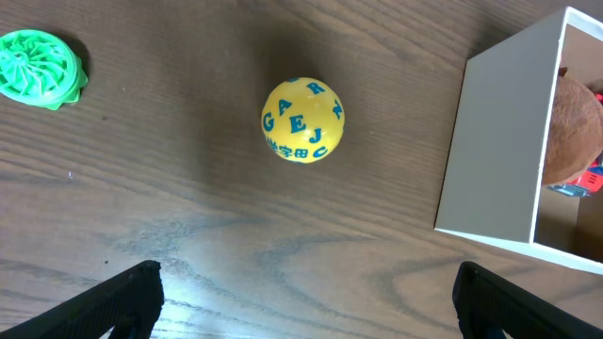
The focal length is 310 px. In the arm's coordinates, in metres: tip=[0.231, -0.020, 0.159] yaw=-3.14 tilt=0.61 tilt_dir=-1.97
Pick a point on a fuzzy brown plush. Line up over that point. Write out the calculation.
Fuzzy brown plush: pixel (575, 144)
Going straight down, the gripper lands at: (248, 229)
Offset right in the image: about 0.265 m
Offset up in the image: about 0.075 m
Image right, in the arm's axes = (cos(yaw), sin(yaw)) = (cos(-3.14), sin(-3.14)) = (-1.000, -0.002)
Image up, in the arm's axes = (-sin(yaw), cos(yaw)) = (0.002, -1.000)
Move = offset right * image right + offset up * image up = 0.265 * (-1.000, -0.002) + 0.075 * (0.002, -1.000) = (-0.265, -0.076) m
Target = tip + move = (0.231, -0.020) + (-0.265, -0.076) = (-0.034, -0.096) m
Length of the move = sqrt((-0.265)^2 + (-0.076)^2) = 0.276 m
Already lined up (within 0.02 m)? 0.276 >= 0.02, so no
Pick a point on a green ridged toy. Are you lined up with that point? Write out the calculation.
Green ridged toy: pixel (42, 76)
Going straight down, the gripper lands at: (248, 229)
Offset right in the image: about -0.147 m
Offset up in the image: about 0.107 m
Image right, in the arm's axes = (cos(yaw), sin(yaw)) = (cos(-3.14), sin(-3.14)) = (-1.000, -0.002)
Image up, in the arm's axes = (-sin(yaw), cos(yaw)) = (0.002, -1.000)
Move = offset right * image right + offset up * image up = -0.147 * (-1.000, -0.002) + 0.107 * (0.002, -1.000) = (0.147, -0.107) m
Target = tip + move = (0.231, -0.020) + (0.147, -0.107) = (0.378, -0.127) m
Length of the move = sqrt(0.147^2 + (-0.107)^2) = 0.182 m
Lined up (within 0.02 m)? 0.182 >= 0.02, so no
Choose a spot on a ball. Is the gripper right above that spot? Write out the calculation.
Ball: pixel (302, 112)
Going straight down, the gripper lands at: (248, 229)
Offset right in the image: about 0.029 m
Offset up in the image: about 0.086 m
Image right, in the arm's axes = (cos(yaw), sin(yaw)) = (cos(-3.14), sin(-3.14)) = (-1.000, -0.002)
Image up, in the arm's axes = (-sin(yaw), cos(yaw)) = (0.002, -1.000)
Move = offset right * image right + offset up * image up = 0.029 * (-1.000, -0.002) + 0.086 * (0.002, -1.000) = (-0.029, -0.086) m
Target = tip + move = (0.231, -0.020) + (-0.029, -0.086) = (0.202, -0.106) m
Length of the move = sqrt((-0.029)^2 + (-0.086)^2) = 0.091 m
Lined up (within 0.02 m)? 0.091 >= 0.02, so no
